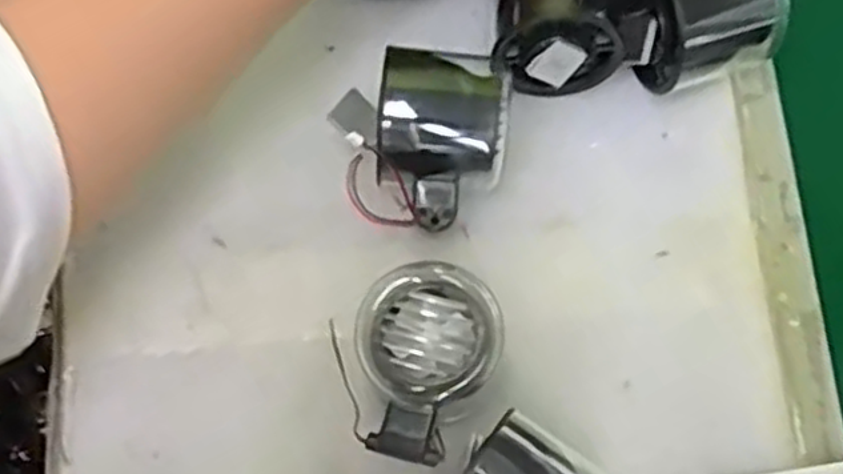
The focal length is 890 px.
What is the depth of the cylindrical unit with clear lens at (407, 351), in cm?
36.2
